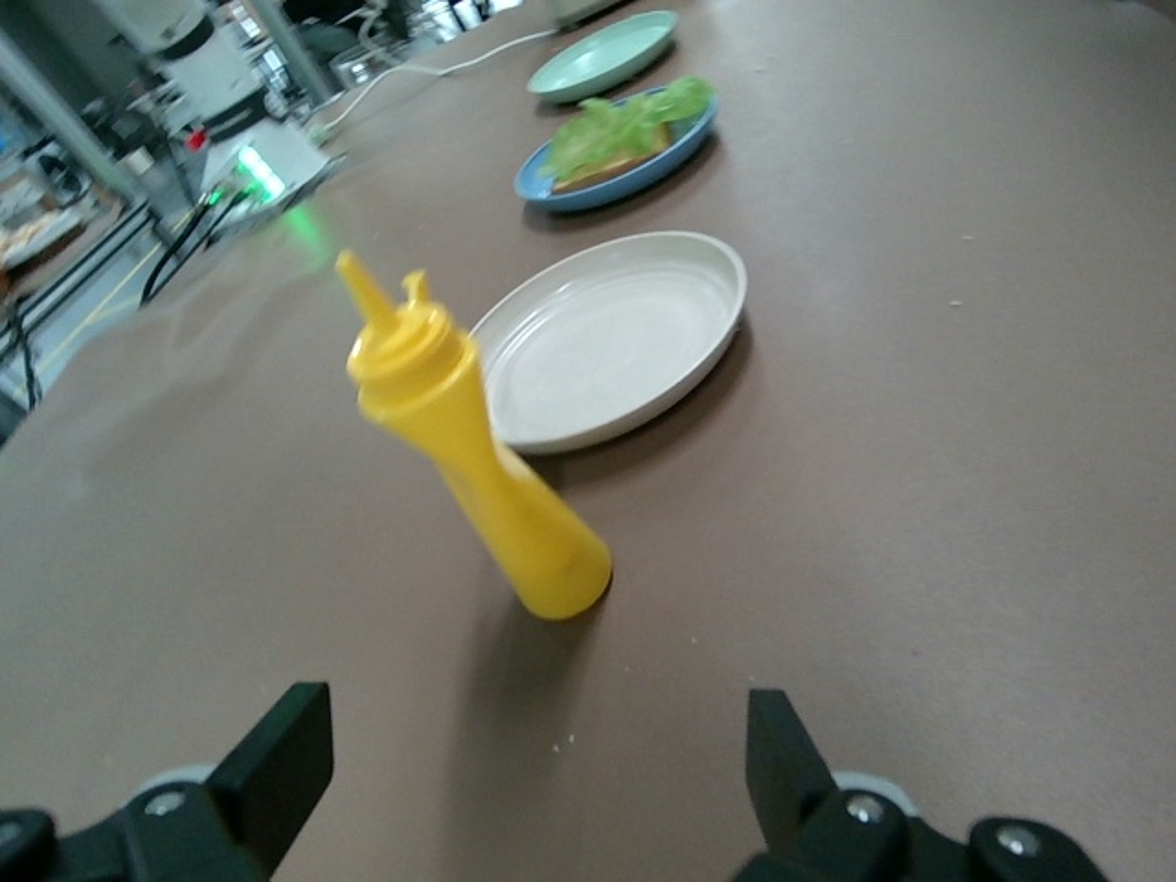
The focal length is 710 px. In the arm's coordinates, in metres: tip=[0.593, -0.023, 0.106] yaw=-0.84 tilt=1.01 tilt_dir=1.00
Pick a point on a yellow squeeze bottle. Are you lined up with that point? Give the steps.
Yellow squeeze bottle: pixel (414, 366)
Spot straight below the gripper: (688, 846)
Gap right in the image ≈ -0.033 m
Gap up in the image ≈ 0.103 m
Image right, in the arm's axes = (cos(yaw), sin(yaw)) = (cos(-0.84), sin(-0.84)) = (0.667, -0.745)
Image up, in the arm's axes = (-sin(yaw), cos(yaw)) = (0.745, 0.667)
Move = gap right × image right + gap up × image up = -0.033 × (0.667, -0.745) + 0.103 × (0.745, 0.667) = (0.055, 0.093) m
New position = tip + move = (0.593, -0.023) + (0.055, 0.093) = (0.648, 0.070) m
Distance to move = √(0.055² + 0.093²) = 0.108 m
Lined up (within 0.02 m)? 0.108 ≥ 0.02, so no
